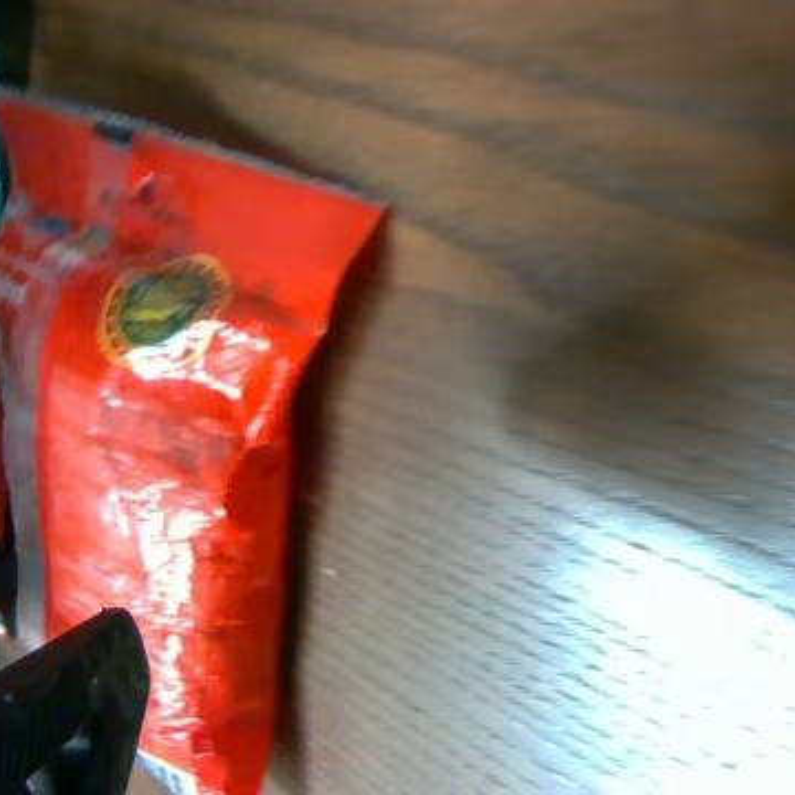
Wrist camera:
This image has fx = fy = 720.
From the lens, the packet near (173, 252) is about 152 mm away.
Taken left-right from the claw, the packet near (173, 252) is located 65 mm left.
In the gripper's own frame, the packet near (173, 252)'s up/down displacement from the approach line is 35 mm up.
